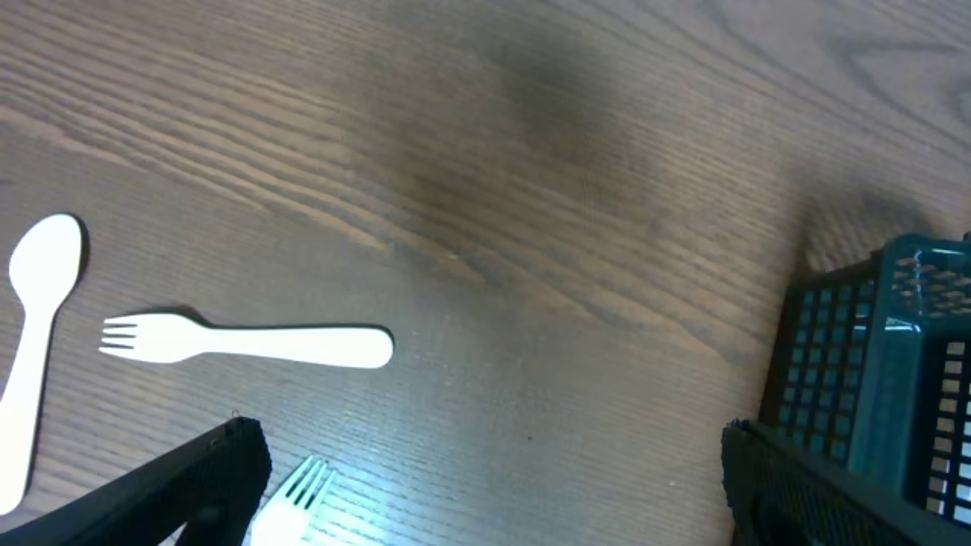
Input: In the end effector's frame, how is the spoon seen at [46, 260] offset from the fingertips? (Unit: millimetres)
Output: In the end effector's own frame, reaching the spoon seen at [46, 260] takes a move of 248 millimetres left, 41 millimetres down and 178 millimetres forward.
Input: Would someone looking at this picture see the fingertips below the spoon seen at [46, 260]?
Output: Yes.
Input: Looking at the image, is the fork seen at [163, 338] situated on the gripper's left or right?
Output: Left.
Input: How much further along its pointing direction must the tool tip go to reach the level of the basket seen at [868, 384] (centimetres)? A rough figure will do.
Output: That'd be 12 centimetres.
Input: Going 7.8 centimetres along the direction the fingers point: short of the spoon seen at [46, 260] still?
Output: Yes
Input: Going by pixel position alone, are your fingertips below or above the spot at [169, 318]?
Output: In the picture, the fingertips are below the spot at [169, 318].
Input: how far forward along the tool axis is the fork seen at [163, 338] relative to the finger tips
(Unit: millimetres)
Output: Roughly 159 millimetres.
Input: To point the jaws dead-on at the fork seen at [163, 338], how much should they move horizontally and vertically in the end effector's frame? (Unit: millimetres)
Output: To center the fork seen at [163, 338] on the tool axis, the gripper moves 183 millimetres left and 82 millimetres down.
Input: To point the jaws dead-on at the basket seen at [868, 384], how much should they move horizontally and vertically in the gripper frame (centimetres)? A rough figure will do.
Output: Move the gripper 19 centimetres right and 8 centimetres down.
